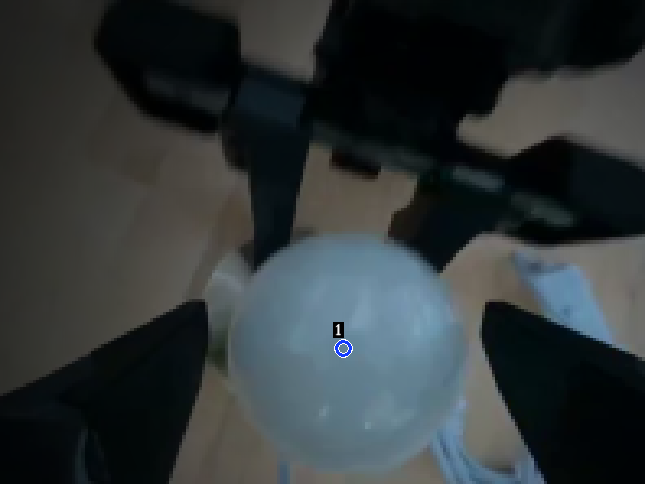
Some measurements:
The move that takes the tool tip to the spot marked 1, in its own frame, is 3 millimetres to the left, 1 millimetre down and 11 millimetres back.
